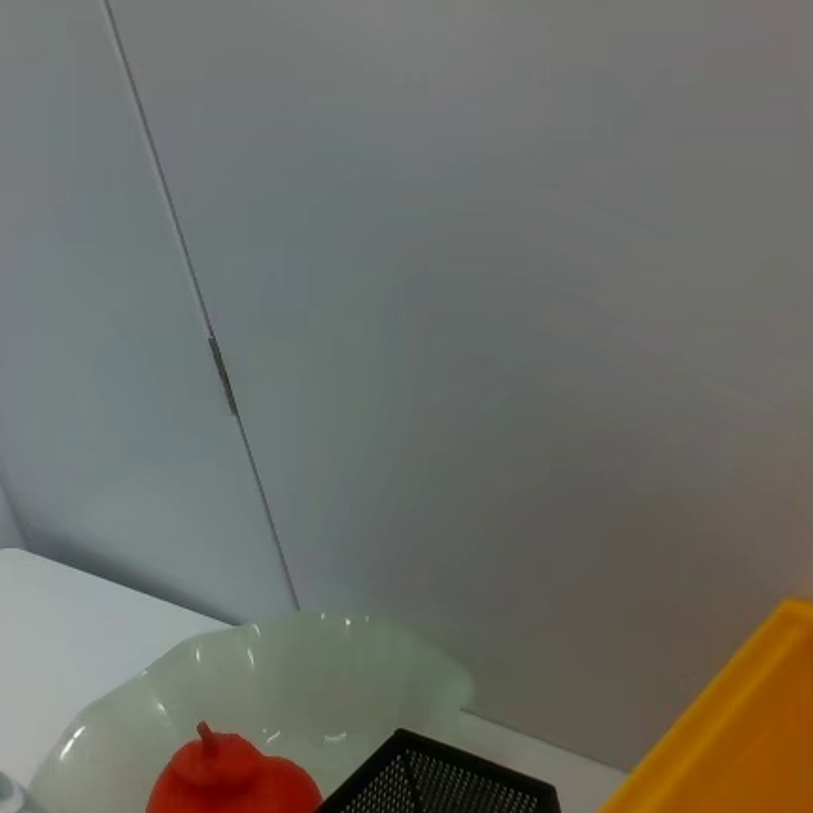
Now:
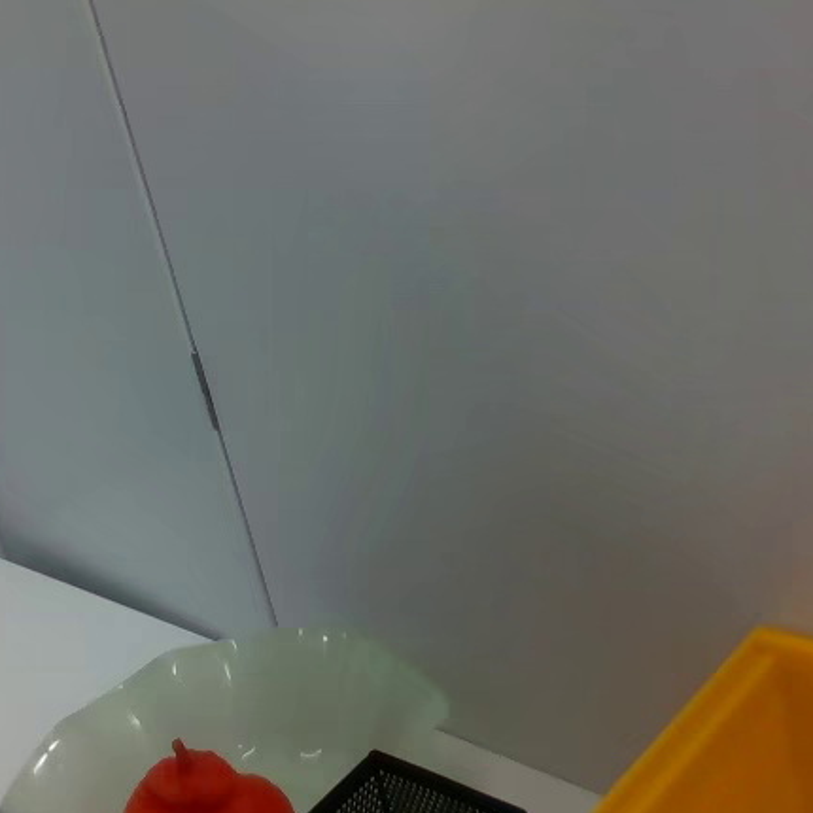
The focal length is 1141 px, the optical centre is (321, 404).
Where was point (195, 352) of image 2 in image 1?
[212, 336]
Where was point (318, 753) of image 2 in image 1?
[343, 736]
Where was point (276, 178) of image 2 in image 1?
[290, 158]
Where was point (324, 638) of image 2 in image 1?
[346, 621]
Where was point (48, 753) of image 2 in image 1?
[74, 739]
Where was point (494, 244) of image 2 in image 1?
[511, 218]
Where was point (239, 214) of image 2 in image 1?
[253, 196]
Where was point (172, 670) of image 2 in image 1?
[195, 655]
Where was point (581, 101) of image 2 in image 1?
[598, 69]
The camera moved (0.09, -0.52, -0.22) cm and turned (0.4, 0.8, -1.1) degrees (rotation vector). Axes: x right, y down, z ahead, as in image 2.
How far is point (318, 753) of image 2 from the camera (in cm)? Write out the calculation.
Match in image 1: (343, 736)
Lens distortion: small
With the camera's turn undone = (343, 736) rotated by (-0.4, -0.8, 1.1) degrees = (321, 745)
Disparity in y = 745 - 753 = -8 px, too small to triangulate
Estimated depth ≈ 61.3 cm
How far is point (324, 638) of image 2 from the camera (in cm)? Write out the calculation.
Match in image 1: (346, 621)
Lens distortion: small
With the camera's turn undone = (346, 621) rotated by (-0.4, -0.8, 1.1) degrees = (326, 630)
Disparity in y = 630 - 638 = -8 px, too small to triangulate
Estimated depth ≈ 62.3 cm
